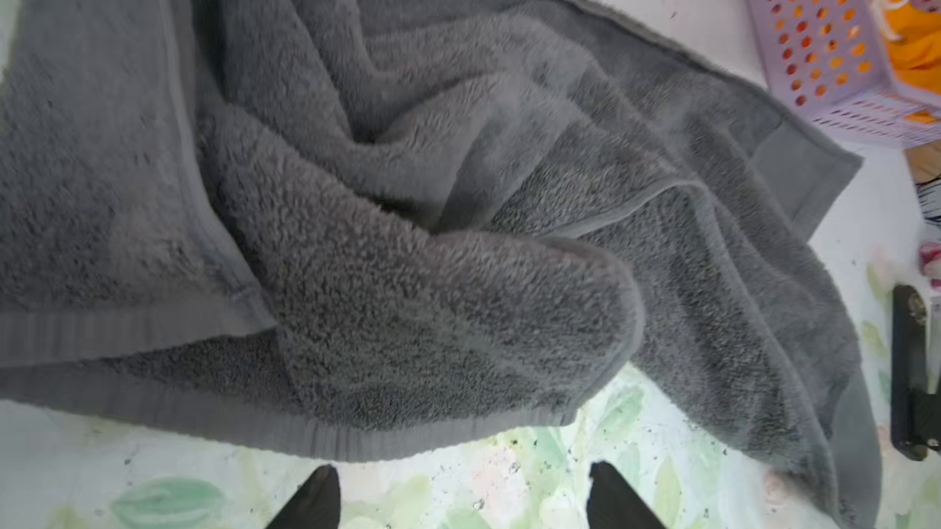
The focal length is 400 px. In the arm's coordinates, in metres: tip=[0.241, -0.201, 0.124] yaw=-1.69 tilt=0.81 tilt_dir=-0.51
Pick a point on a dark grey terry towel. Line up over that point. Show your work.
Dark grey terry towel: pixel (210, 205)
Where the gripper would land: (379, 438)
Error right in the picture: about -0.069 m
Error up in the picture: about 0.074 m
Picture right, in the arm's axes = (cos(yaw), sin(yaw)) = (cos(-1.69), sin(-1.69)) = (-0.119, -0.993)
Picture up, in the arm's axes = (-sin(yaw), cos(yaw)) = (0.993, -0.119)
Move = error right * picture right + error up * picture up = -0.069 * (-0.119, -0.993) + 0.074 * (0.993, -0.119) = (0.082, 0.060) m
Target = tip + move = (0.241, -0.201) + (0.082, 0.060) = (0.323, -0.141) m
Distance to move = sqrt(0.082^2 + 0.060^2) = 0.102 m
Lined up before moving (within 0.02 m)? 0.102 >= 0.02, so no
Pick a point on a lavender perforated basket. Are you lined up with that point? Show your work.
Lavender perforated basket: pixel (830, 74)
Where the gripper would land: (379, 438)
Error right in the picture: about 0.356 m
Error up in the picture: about 0.256 m
Picture right, in the arm's axes = (cos(yaw), sin(yaw)) = (cos(-1.69), sin(-1.69)) = (-0.119, -0.993)
Picture up, in the arm's axes = (-sin(yaw), cos(yaw)) = (0.993, -0.119)
Move = error right * picture right + error up * picture up = 0.356 * (-0.119, -0.993) + 0.256 * (0.993, -0.119) = (0.212, -0.384) m
Target = tip + move = (0.241, -0.201) + (0.212, -0.384) = (0.453, -0.585) m
Distance to move = sqrt(0.212^2 + (-0.384)^2) = 0.439 m
Lined up (within 0.02 m)? 0.439 >= 0.02, so no
